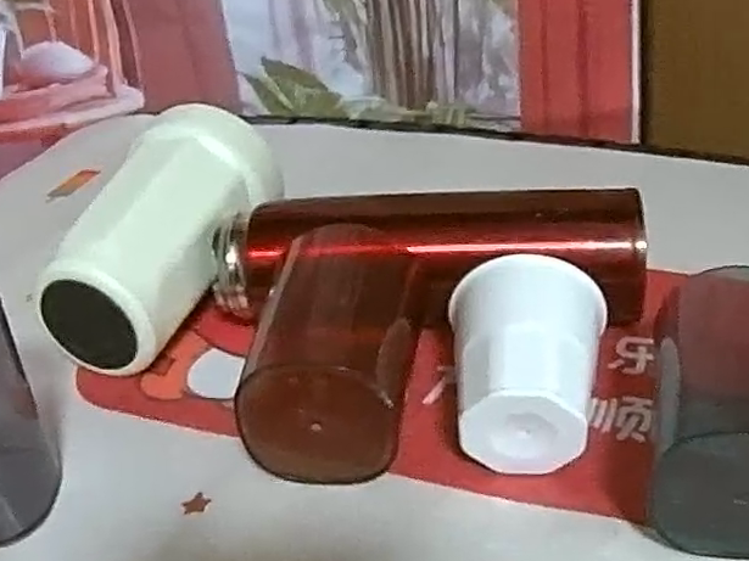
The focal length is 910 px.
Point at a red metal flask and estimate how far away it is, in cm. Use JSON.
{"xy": [442, 241], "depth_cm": 39.8}
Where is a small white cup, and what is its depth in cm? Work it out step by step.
Pixel: (523, 363)
Opposite edges: (527, 254), (527, 475)
Size in the image = 475 − 254 = 221 px
Real size ≈ 8.6 cm
Depth = focal length × real size ÷ size in the image = 910 × 8.6 ÷ 221 = 35.4 cm
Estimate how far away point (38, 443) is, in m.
0.35
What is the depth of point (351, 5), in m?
0.79
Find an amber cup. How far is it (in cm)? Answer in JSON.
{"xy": [329, 371], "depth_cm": 32.7}
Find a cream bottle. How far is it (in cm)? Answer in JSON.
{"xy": [156, 250], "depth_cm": 40.5}
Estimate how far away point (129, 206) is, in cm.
41.4
